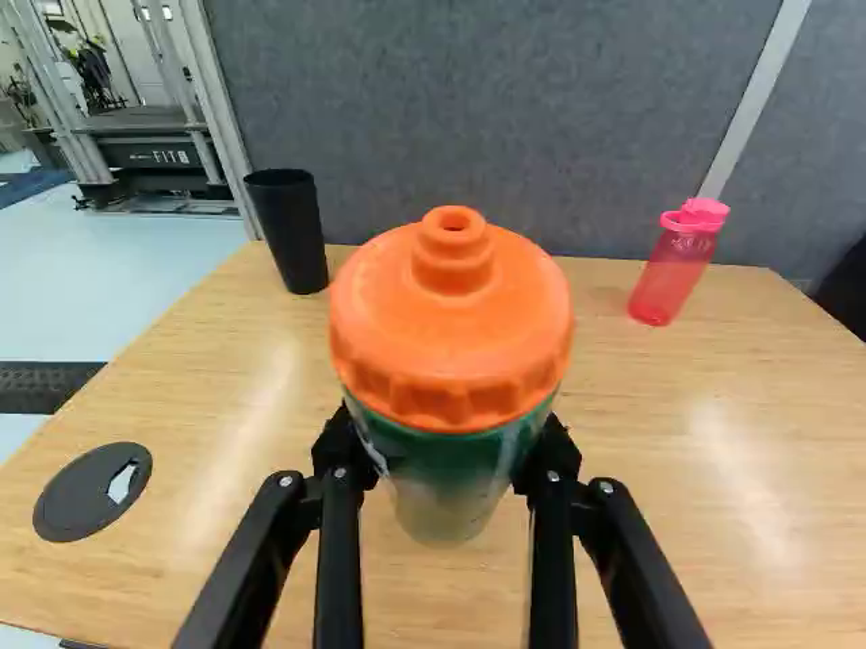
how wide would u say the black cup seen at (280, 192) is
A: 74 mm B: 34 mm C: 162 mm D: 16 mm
A
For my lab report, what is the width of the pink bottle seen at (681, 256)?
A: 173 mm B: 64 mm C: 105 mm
B
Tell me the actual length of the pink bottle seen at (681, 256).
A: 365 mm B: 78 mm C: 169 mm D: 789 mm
C
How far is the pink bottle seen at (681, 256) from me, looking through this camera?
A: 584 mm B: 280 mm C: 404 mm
C
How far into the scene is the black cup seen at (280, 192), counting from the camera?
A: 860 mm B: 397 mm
B
